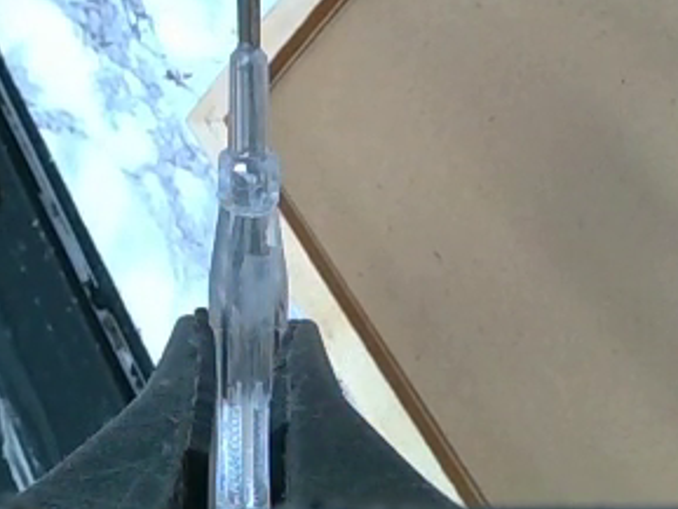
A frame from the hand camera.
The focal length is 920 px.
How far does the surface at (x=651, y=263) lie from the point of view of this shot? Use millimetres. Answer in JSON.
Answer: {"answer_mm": 250}
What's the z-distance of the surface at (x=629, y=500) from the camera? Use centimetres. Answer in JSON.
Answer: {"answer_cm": 25.4}
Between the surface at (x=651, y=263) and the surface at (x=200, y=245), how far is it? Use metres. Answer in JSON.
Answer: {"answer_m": 0.178}
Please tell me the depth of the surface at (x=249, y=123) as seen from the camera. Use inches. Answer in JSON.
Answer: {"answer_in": 4.9}
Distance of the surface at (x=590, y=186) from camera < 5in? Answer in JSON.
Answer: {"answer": false}
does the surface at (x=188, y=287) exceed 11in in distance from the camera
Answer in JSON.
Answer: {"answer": true}
